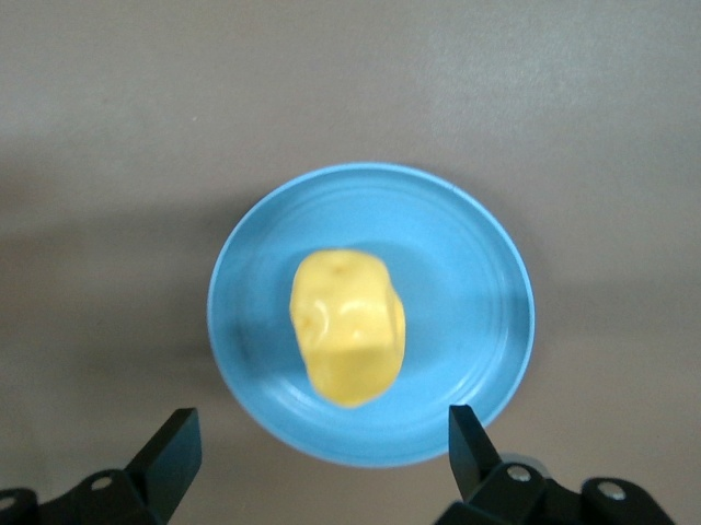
<question>Let me know whether the potato exceeds 100 mm in width.
A. No
B. Yes</question>
<answer>A</answer>
<question>The blue plate at (471, 284) is how far from the potato at (347, 325)?
A. 163 mm
B. 315 mm
C. 85 mm</question>
<answer>C</answer>
